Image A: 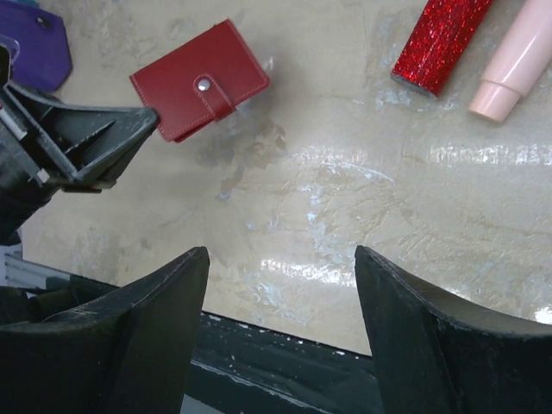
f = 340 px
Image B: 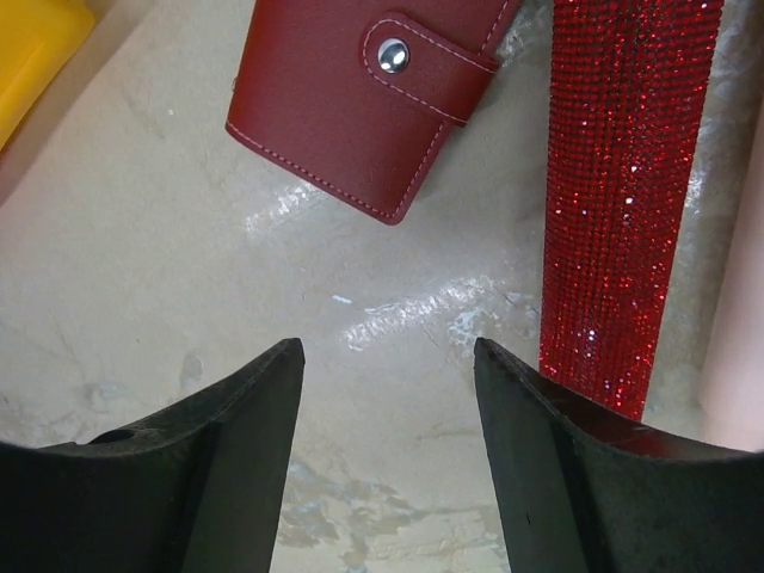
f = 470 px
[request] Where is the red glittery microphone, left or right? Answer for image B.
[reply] right
